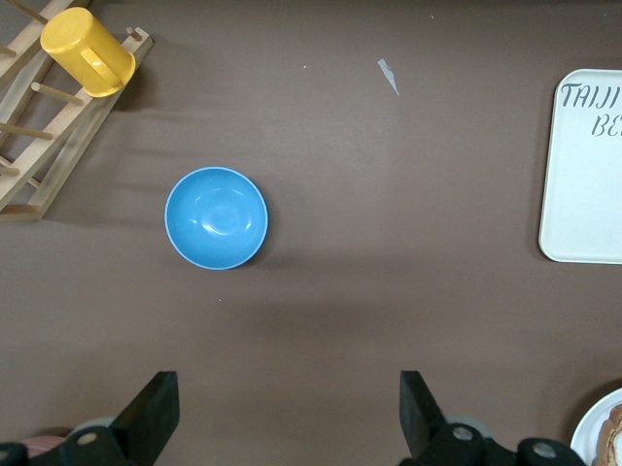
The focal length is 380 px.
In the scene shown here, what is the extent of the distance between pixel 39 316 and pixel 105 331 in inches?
4.00

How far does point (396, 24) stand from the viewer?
507 mm

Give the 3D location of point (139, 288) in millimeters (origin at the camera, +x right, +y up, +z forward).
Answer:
(-258, -76, 553)

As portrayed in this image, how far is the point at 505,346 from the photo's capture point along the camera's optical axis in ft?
1.835

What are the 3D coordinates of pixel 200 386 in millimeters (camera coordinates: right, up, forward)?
(-173, -228, 571)

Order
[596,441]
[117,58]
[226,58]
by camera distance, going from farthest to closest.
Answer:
[596,441] > [226,58] > [117,58]

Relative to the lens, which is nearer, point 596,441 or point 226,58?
point 226,58

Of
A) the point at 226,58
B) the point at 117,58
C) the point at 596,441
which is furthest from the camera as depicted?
the point at 596,441

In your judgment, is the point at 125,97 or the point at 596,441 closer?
the point at 125,97

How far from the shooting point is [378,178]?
1.743 ft

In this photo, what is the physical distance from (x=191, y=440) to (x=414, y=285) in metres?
0.418

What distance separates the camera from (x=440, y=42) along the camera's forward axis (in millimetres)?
509

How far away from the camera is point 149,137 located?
526mm

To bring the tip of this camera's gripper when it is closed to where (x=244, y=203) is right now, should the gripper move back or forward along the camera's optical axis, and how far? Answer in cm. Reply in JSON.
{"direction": "forward", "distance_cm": 35.6}

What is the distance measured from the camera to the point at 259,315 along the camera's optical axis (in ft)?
1.825

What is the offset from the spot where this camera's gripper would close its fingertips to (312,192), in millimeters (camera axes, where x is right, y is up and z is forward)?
(8, 125, 370)

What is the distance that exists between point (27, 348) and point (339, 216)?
0.512 m

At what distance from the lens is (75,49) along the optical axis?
0.406 metres

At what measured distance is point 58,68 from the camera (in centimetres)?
52.1

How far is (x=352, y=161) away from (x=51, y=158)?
424 mm

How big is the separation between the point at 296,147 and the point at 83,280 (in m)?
0.371

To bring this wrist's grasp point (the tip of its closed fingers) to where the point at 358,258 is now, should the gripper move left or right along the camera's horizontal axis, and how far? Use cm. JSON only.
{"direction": "right", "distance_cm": 7.4}

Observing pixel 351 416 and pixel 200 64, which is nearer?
pixel 200 64

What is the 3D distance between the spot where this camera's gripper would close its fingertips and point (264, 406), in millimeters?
459

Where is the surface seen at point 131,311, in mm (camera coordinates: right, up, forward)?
(-272, -110, 557)

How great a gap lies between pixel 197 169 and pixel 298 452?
1.501 feet

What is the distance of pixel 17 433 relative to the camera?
1.910 feet
